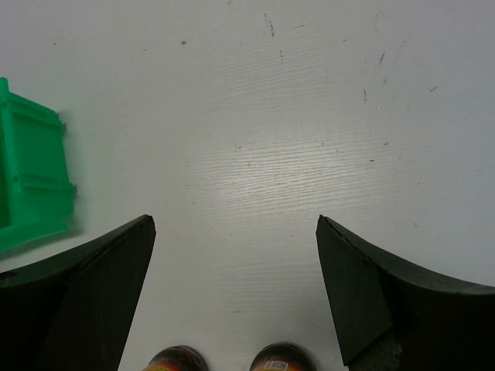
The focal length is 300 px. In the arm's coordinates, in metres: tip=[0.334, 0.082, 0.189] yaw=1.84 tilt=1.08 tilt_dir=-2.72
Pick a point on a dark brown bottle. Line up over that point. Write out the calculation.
Dark brown bottle: at (279, 355)
Where the gripper would land: (286, 233)
Error right in the picture ≈ -0.003 m
Error up in the picture ≈ -0.110 m
Picture right, in the arm's axes = (cos(yaw), sin(yaw)) = (cos(1.84), sin(1.84)) = (-0.266, 0.964)
Picture up, in the arm's axes = (-sin(yaw), cos(yaw)) = (-0.964, -0.266)
Move = error right · picture right + error up · picture up = -0.003 · (-0.266, 0.964) + (-0.110) · (-0.964, -0.266) = (0.107, 0.026) m
Goal = tip + move = (0.334, 0.082) + (0.107, 0.026) = (0.441, 0.108) m
Length of the move = √(0.107² + 0.026²) = 0.110 m
Lined up before moving (within 0.02 m)? 0.110 ≥ 0.02, so no
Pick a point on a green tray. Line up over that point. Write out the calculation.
Green tray: at (36, 189)
Where the gripper would land: (286, 233)
Error right in the picture ≈ -0.270 m
Error up in the picture ≈ 0.044 m
Picture right, in the arm's axes = (cos(yaw), sin(yaw)) = (cos(1.84), sin(1.84)) = (-0.266, 0.964)
Picture up, in the arm's axes = (-sin(yaw), cos(yaw)) = (-0.964, -0.266)
Move = error right · picture right + error up · picture up = -0.270 · (-0.266, 0.964) + 0.044 · (-0.964, -0.266) = (0.029, -0.272) m
Goal = tip + move = (0.334, 0.082) + (0.029, -0.272) = (0.363, -0.190) m
Length of the move = √(0.029² + (-0.272)²) = 0.274 m
Lined up before moving (within 0.02 m)? 0.274 ≥ 0.02, so no
